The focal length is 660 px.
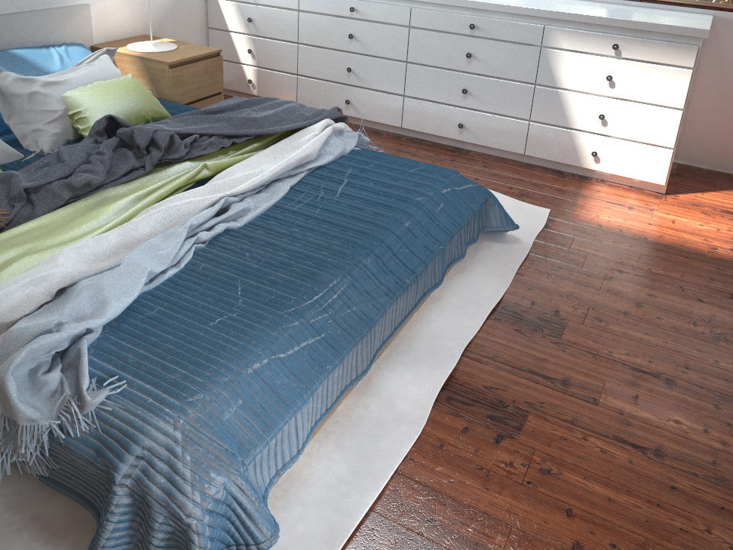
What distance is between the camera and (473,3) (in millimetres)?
3442

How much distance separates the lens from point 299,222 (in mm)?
2319

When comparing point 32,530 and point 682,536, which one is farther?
point 682,536

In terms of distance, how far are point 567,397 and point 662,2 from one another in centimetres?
261

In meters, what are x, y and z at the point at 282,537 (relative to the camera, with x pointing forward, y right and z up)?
(1.63, -0.19, -0.59)

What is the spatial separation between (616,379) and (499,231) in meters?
0.96

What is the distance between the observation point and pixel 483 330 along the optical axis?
2368mm

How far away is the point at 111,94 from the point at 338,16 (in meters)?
1.60

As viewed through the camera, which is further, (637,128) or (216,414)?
(637,128)

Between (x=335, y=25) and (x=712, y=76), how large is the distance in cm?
221

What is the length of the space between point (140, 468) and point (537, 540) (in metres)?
0.92

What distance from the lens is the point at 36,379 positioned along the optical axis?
154cm

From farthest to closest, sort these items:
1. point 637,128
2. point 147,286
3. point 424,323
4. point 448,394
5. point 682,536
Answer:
point 637,128, point 424,323, point 448,394, point 147,286, point 682,536

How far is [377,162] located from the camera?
2.85 meters

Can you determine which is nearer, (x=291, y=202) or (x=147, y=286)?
(x=147, y=286)

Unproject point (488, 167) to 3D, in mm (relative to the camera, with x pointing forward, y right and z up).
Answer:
(3677, 689, 604)

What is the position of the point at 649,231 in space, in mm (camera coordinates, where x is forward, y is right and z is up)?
(3095, 1321, 201)

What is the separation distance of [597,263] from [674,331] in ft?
1.55

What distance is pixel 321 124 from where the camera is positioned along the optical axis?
115 inches

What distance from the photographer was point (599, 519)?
174 centimetres

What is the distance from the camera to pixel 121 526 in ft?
4.86

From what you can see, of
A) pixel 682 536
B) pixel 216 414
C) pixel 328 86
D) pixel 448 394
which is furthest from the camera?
pixel 328 86

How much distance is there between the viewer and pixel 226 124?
9.01 feet
